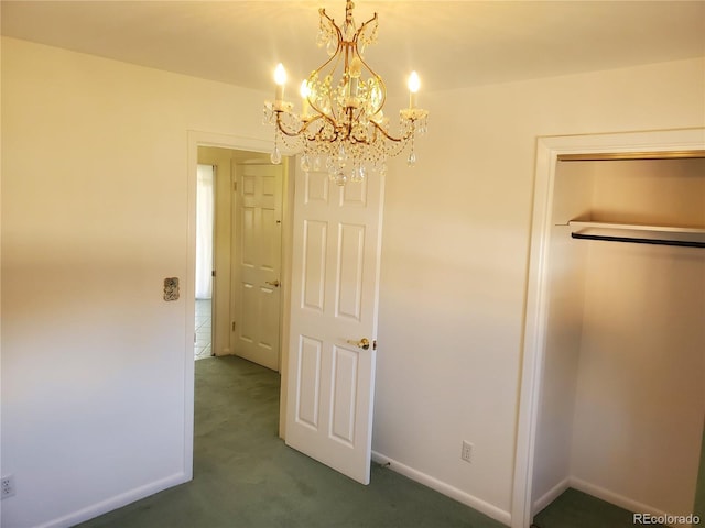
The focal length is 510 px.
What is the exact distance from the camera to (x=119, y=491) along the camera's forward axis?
9.20 ft

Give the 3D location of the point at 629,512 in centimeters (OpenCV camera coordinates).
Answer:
(164, 147, 300)

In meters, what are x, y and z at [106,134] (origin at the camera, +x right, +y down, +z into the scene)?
(-1.24, -0.65, 2.56)

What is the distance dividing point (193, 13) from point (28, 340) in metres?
1.69

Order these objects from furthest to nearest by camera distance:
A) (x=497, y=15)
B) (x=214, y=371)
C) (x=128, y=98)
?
(x=214, y=371) > (x=128, y=98) > (x=497, y=15)

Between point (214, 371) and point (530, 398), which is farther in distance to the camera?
point (214, 371)

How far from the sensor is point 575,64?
2.26 meters

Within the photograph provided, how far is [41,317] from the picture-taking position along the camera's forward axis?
243 centimetres

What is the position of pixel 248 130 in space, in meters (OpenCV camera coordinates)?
(-0.64, -0.82, 3.11)

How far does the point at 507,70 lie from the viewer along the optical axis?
2.43 metres

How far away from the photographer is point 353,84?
1.56 m

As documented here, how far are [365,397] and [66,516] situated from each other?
1.69m

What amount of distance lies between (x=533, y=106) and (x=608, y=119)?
0.37m

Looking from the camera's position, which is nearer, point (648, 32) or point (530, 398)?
point (648, 32)

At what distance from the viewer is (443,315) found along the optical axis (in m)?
2.98

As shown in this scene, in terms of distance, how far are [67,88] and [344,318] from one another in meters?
1.91

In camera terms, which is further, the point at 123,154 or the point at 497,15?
the point at 123,154

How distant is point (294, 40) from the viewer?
2055mm

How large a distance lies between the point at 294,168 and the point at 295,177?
61 mm

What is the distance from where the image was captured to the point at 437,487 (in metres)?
3.09

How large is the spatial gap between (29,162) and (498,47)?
2131 millimetres

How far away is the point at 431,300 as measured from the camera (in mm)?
3033

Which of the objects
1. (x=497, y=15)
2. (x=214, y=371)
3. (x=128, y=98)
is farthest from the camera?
(x=214, y=371)
